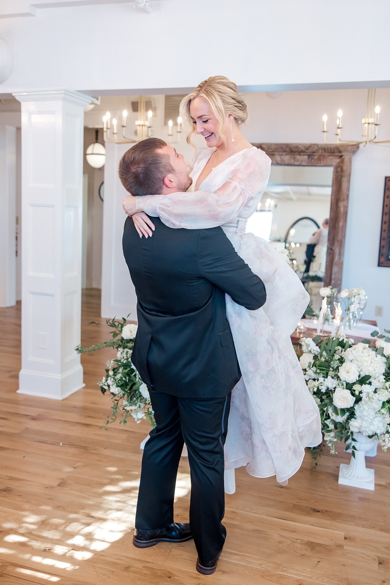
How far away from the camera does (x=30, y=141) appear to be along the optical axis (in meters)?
3.46

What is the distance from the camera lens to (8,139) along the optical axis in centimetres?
677

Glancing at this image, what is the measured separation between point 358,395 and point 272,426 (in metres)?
0.71

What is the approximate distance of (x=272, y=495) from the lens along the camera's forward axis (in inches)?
96.8

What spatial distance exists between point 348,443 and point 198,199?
1.66 metres

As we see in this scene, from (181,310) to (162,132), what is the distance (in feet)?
16.1

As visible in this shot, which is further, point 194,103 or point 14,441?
point 14,441

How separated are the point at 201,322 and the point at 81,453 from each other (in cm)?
155

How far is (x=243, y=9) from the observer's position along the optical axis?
2852 mm

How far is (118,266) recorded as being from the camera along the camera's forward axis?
6.36m

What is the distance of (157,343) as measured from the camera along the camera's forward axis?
5.63 ft

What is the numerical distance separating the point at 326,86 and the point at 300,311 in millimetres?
1549

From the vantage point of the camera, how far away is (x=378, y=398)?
2.31 meters

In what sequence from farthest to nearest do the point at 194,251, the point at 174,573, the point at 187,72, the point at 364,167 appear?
1. the point at 364,167
2. the point at 187,72
3. the point at 174,573
4. the point at 194,251

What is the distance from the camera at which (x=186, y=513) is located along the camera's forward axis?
2.26 m

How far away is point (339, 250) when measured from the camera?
5.32m

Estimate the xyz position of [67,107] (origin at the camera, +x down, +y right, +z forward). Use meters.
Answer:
(-1.26, -0.88, 3.37)

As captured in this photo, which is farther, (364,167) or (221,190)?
(364,167)

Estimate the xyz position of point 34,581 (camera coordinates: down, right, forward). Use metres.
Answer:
(1.04, -0.58, 1.78)

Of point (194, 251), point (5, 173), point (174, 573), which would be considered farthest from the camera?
point (5, 173)

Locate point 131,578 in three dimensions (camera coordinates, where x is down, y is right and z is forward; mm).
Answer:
(1054, -234, 1812)

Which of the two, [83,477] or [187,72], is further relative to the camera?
[187,72]

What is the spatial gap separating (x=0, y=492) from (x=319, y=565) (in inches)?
58.1
